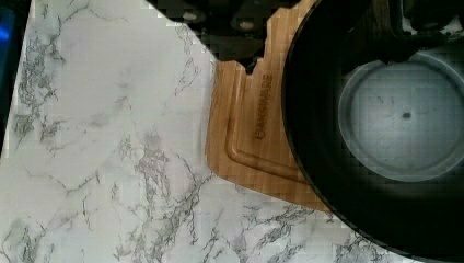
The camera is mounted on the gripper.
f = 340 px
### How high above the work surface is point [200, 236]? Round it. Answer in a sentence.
Measured up from the work surface, point [200, 236] is at 0cm.

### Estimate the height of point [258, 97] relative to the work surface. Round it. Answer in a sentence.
Measured up from the work surface, point [258, 97] is at 2cm.

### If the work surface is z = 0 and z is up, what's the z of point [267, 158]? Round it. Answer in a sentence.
Measured up from the work surface, point [267, 158] is at 2cm.

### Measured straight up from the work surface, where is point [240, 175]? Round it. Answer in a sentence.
Point [240, 175] is 2cm above the work surface.

